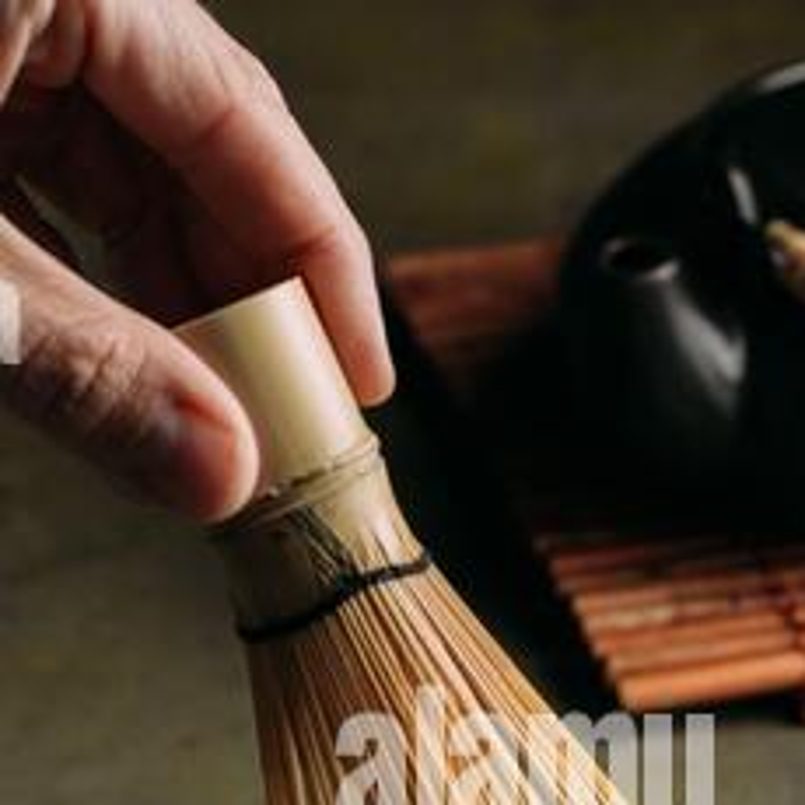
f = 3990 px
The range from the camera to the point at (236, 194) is 67.2 centimetres.
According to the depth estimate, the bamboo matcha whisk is 59.9 centimetres from the camera.
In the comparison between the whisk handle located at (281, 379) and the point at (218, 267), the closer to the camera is the whisk handle located at (281, 379).
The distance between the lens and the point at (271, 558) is 59.7 centimetres.
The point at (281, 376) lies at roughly 58.7 centimetres from the camera.
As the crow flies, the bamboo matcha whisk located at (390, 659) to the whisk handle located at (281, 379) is 4.5 centimetres.
